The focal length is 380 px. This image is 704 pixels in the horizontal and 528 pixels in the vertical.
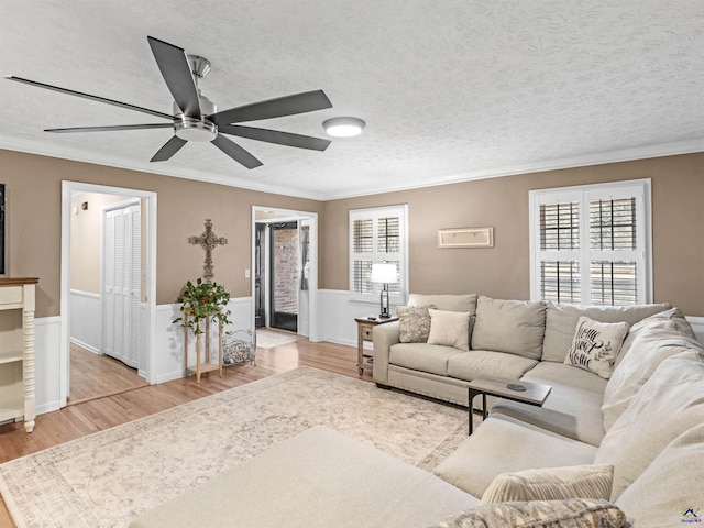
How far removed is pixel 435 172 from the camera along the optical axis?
4.71 meters

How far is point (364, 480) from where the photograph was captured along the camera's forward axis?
153 centimetres

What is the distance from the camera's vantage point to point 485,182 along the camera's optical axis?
466 centimetres

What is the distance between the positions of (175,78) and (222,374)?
12.4 ft

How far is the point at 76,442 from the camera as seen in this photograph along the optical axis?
2902 mm

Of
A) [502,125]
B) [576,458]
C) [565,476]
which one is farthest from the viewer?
[502,125]

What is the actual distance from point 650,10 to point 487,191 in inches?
120

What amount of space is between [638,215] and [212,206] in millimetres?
4771

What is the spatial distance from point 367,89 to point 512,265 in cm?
297

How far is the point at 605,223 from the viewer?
12.8 ft

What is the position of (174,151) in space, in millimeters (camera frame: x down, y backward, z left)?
(-789, -2643, 1244)

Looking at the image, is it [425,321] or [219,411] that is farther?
[425,321]

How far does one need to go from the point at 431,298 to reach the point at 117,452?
3.30m

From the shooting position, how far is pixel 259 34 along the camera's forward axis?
72.1 inches

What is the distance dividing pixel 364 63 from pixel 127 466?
300 cm

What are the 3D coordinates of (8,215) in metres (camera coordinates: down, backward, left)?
(-0.43, -3.33, 3.03)

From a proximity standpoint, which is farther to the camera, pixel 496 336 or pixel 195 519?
pixel 496 336

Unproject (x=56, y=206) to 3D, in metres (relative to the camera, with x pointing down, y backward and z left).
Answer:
(-0.55, -3.59, 2.81)

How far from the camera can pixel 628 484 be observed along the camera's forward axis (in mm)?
1145

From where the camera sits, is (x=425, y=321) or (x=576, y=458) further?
(x=425, y=321)

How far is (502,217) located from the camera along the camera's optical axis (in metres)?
4.55

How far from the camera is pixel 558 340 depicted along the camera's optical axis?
347 cm

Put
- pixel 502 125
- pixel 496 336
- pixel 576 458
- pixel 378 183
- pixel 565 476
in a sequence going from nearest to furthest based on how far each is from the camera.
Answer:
pixel 565 476, pixel 576 458, pixel 502 125, pixel 496 336, pixel 378 183
